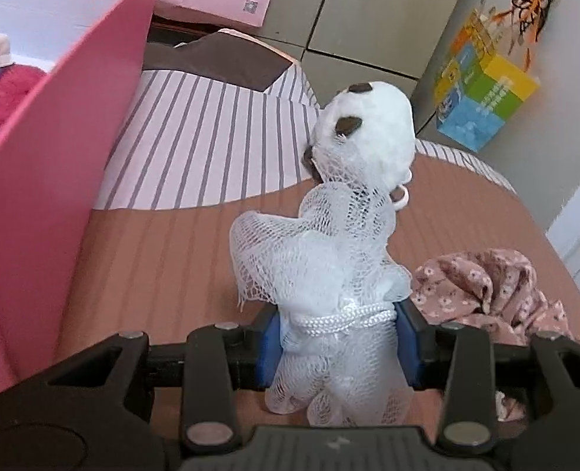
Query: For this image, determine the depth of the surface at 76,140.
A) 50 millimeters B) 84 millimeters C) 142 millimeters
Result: C) 142 millimeters
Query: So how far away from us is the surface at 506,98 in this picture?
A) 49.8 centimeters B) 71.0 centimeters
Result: B) 71.0 centimeters
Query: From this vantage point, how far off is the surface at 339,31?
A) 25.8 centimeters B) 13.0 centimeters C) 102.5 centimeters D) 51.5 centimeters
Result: C) 102.5 centimeters
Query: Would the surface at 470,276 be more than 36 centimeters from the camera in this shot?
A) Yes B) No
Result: B) No
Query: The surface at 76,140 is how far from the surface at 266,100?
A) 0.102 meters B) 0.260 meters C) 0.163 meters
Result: B) 0.260 meters
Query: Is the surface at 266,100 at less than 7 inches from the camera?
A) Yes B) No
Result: B) No
